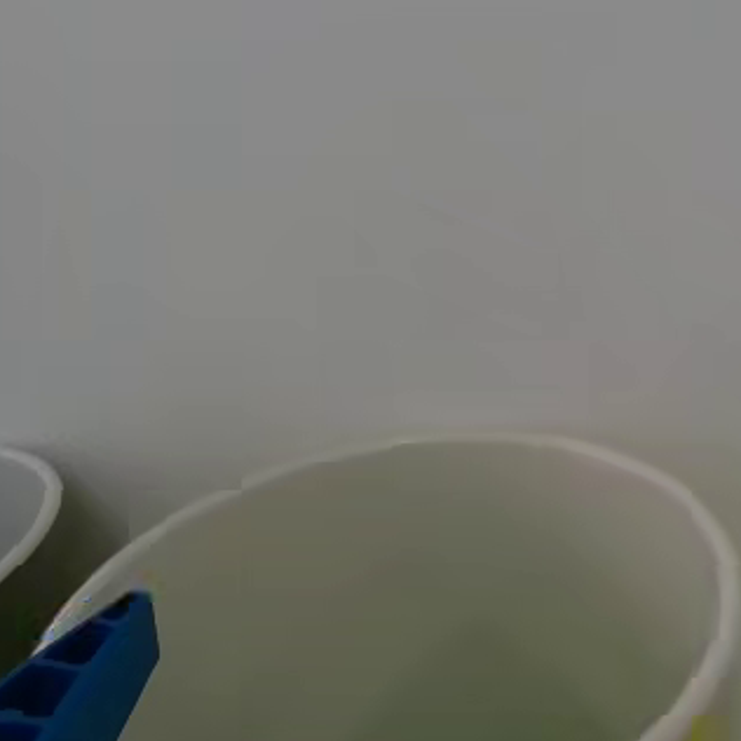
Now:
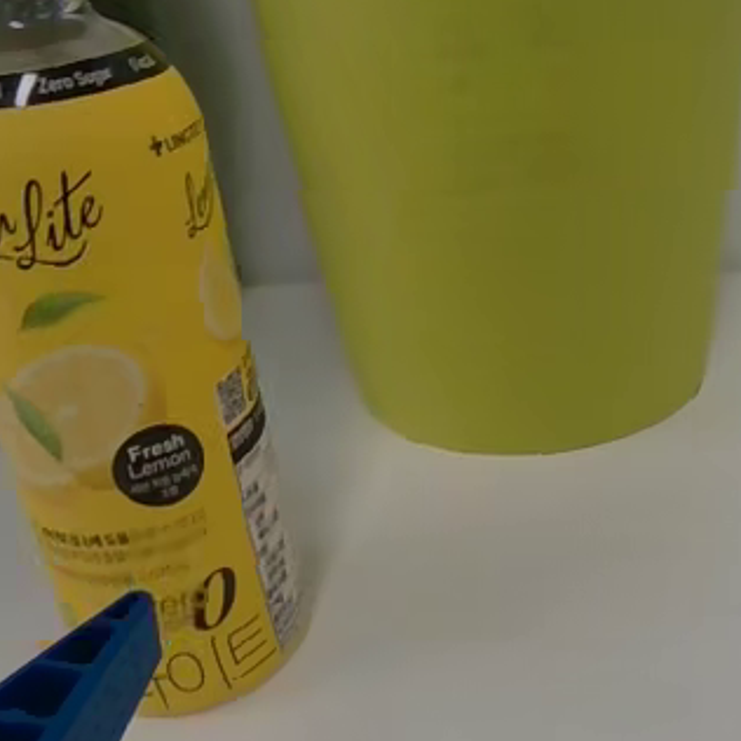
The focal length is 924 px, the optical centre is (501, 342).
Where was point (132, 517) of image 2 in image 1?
out of view
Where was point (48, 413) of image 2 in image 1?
out of view
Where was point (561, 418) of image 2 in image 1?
out of view
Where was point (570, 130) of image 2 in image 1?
out of view
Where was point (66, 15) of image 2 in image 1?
out of view
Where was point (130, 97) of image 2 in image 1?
out of view
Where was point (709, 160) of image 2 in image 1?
out of view
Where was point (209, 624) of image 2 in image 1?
out of view
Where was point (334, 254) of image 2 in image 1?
out of view
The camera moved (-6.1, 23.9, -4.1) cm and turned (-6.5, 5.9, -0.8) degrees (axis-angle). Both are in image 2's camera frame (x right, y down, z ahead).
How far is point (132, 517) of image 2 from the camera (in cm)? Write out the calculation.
Same point in image 1: out of view, so can't triangulate
Depth by eye ≈ 21.5 cm
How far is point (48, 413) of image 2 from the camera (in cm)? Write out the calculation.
Same point in image 1: out of view, so can't triangulate
Depth by eye ≈ 20.3 cm
